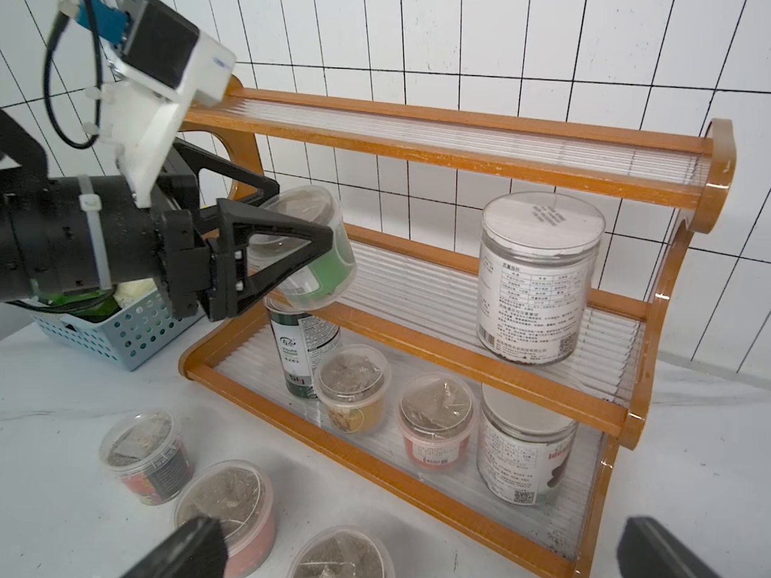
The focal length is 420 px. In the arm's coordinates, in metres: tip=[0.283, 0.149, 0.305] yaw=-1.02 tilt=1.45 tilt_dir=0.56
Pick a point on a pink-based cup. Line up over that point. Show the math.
Pink-based cup: at (229, 494)
Where the gripper would land: below the image
Error right in the image ≈ -0.169 m
Error up in the image ≈ 0.157 m
Image right, in the arm's axes = (cos(yaw), sin(yaw)) = (cos(-1.02), sin(-1.02)) = (0.523, -0.852)
Image up, in the arm's axes = (-sin(yaw), cos(yaw)) = (0.852, 0.523)
Move = error right · image right + error up · image up = -0.169 · (0.523, -0.852) + 0.157 · (0.852, 0.523) = (0.045, 0.226) m
Target = tip + move = (0.283, 0.149) + (0.045, 0.226) = (0.328, 0.375) m
Distance to move = √(0.045² + 0.226²) = 0.230 m
Lined up before moving (within 0.02 m)? 0.230 ≥ 0.02, so no
